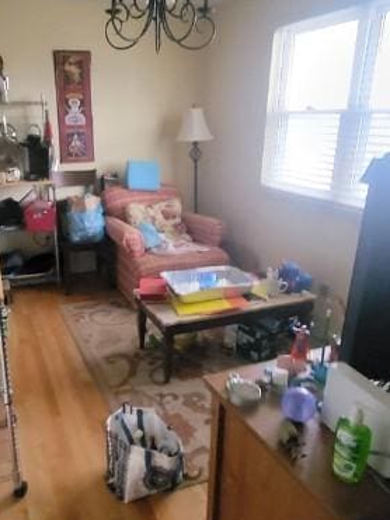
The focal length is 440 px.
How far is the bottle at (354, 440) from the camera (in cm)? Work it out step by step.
Opposite edges: (358, 407), (351, 483)
Physical size: about 15.9 cm
Size in pixels = sqrt((358 - 351)^2 + (483 - 407)^2) = 76 px
Distance = focal length * physical size / size in pixels = 440 * 15.9 / 76 = 92.1 cm
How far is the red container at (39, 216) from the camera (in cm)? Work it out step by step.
Opposite edges: (39, 200), (39, 233)
Physical size: about 28.1 cm
Size in pixels = 233 - 200 = 33 px
Distance = focal length * physical size / size in pixels = 440 * 28.1 / 33 = 374.7 cm
